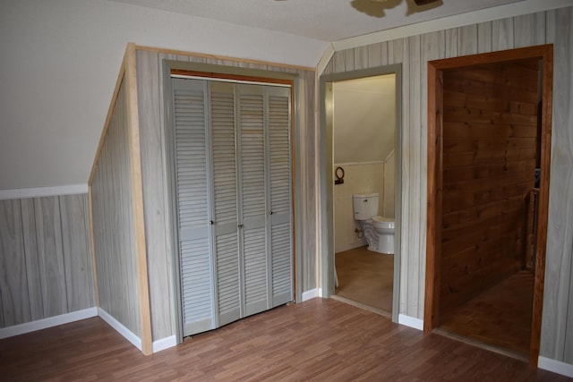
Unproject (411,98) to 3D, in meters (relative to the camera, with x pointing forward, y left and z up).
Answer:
(3.32, -0.97, 0.71)

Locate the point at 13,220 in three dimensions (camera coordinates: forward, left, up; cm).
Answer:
(338, 215, -23)

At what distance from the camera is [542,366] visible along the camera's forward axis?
2.78 meters

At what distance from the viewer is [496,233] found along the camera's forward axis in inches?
170

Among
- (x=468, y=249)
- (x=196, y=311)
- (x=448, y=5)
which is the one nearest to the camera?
(x=448, y=5)

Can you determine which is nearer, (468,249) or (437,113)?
(437,113)

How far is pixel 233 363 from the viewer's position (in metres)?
2.90

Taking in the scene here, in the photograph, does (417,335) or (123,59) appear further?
(417,335)

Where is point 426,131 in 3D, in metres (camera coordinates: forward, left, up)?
(3.25, -1.06, 0.46)

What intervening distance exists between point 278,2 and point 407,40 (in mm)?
1182

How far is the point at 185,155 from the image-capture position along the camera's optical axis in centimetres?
314

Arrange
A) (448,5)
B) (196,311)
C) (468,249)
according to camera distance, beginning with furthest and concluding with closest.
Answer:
(468,249), (196,311), (448,5)

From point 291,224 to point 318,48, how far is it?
1598mm

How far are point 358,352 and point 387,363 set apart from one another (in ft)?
0.74

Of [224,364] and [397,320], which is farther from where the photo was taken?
[397,320]

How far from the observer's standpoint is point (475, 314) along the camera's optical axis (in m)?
3.66

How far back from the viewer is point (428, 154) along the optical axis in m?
3.25

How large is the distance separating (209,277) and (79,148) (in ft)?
4.62

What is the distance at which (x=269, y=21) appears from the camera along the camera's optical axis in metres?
3.14

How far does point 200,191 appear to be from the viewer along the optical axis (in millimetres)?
3236

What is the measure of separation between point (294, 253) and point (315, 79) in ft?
5.29

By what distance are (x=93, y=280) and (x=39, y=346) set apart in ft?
2.25

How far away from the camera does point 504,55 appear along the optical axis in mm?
2816
